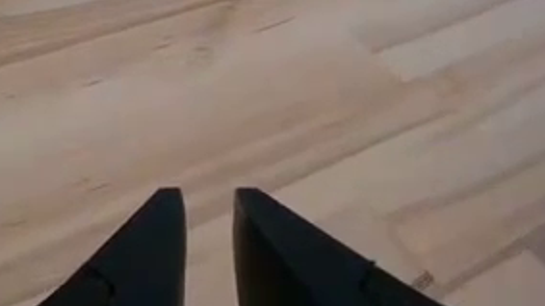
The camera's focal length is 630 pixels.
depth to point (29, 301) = 0.22 m
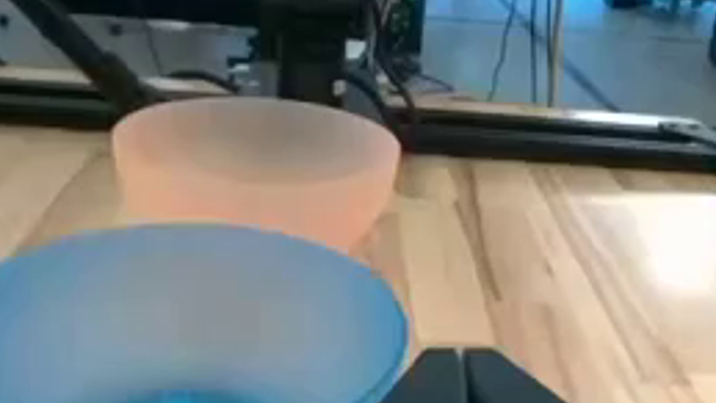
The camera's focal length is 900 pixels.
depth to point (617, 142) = 0.79 m
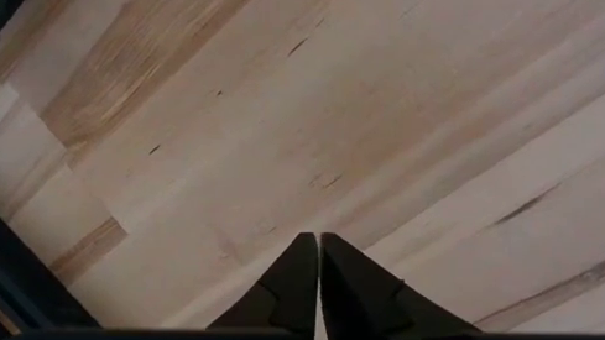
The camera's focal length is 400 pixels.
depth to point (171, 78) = 0.17 m
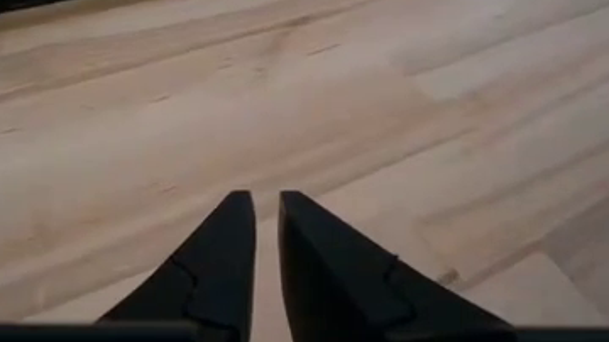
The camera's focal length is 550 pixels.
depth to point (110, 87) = 0.28 m
